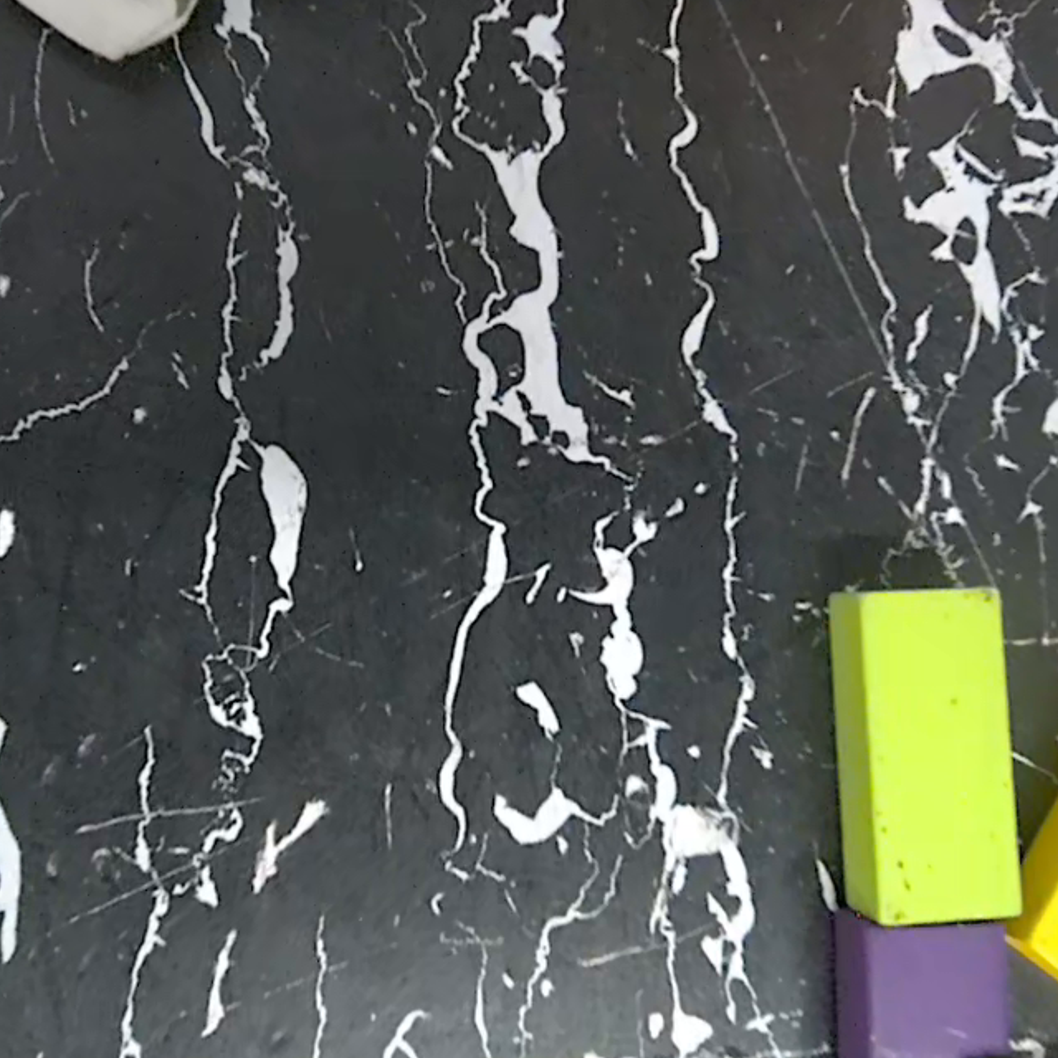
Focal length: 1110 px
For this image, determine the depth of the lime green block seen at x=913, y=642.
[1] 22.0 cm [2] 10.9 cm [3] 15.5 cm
[1] 22.0 cm
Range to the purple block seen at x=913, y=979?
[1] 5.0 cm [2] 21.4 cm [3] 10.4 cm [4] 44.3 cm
[2] 21.4 cm
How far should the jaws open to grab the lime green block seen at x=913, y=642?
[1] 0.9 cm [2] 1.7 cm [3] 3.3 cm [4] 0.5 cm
[3] 3.3 cm
